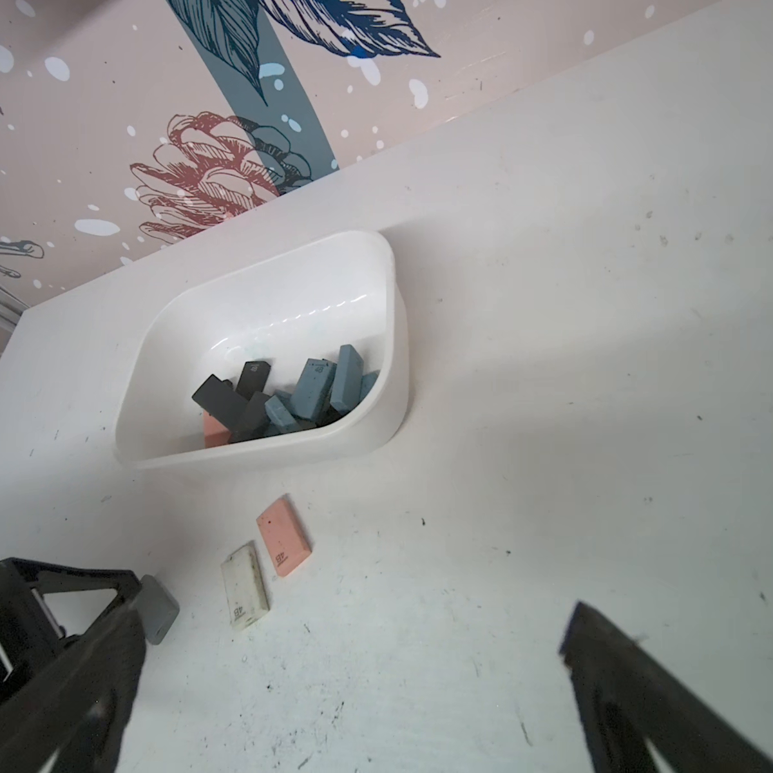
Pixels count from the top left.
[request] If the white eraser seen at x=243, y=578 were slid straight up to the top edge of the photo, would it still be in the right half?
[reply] no
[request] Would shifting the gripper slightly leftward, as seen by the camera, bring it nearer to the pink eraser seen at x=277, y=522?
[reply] yes
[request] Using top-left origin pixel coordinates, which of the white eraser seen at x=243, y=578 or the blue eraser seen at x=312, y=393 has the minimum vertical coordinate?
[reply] the blue eraser
